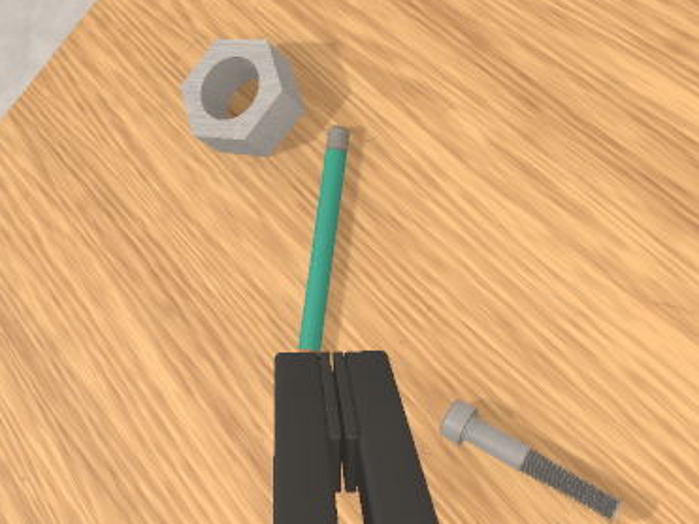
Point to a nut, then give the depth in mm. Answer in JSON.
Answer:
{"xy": [221, 87], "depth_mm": 286}

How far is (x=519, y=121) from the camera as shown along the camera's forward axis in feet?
0.827

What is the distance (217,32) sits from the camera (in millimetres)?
303

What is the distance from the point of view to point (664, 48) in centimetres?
24.0

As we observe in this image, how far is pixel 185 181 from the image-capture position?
0.967ft

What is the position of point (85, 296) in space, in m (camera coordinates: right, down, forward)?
(-0.109, 0.014, 0.302)

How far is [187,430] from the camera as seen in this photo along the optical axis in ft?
0.898

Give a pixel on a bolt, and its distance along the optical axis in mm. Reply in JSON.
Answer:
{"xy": [522, 458], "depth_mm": 223}

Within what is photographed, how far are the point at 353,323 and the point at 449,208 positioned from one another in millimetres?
51

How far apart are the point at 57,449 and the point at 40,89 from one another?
0.533ft

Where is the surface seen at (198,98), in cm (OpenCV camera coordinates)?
(-5.6, -6.1, 27.5)

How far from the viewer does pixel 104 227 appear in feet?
1.001

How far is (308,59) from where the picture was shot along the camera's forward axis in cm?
28.5

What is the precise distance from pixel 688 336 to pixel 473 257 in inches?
2.56

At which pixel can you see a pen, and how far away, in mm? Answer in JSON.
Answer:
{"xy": [323, 240], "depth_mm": 260}

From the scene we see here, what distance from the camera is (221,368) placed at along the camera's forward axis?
0.898 feet
